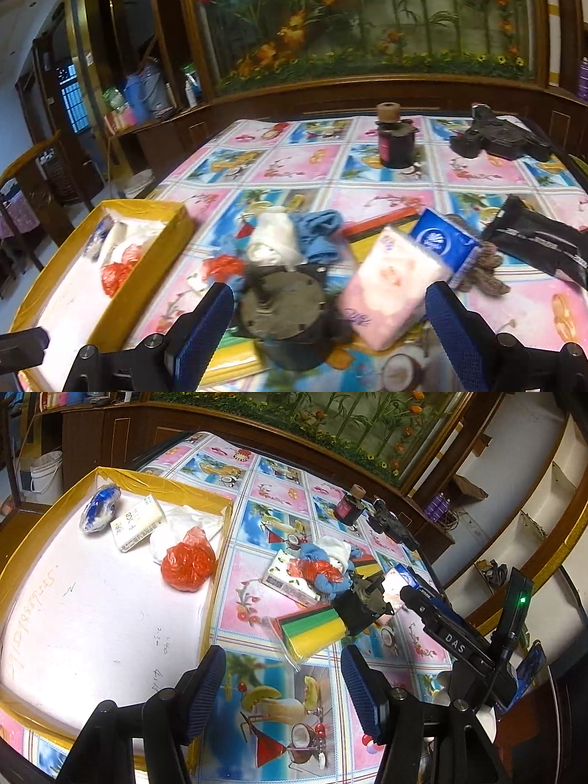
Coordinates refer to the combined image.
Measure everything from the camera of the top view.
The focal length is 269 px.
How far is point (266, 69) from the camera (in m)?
1.221
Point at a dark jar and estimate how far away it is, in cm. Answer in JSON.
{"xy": [395, 139], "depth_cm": 35.5}
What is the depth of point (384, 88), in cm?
111.8
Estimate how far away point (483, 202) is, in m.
0.292
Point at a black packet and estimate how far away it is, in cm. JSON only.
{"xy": [543, 241], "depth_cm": 18.7}
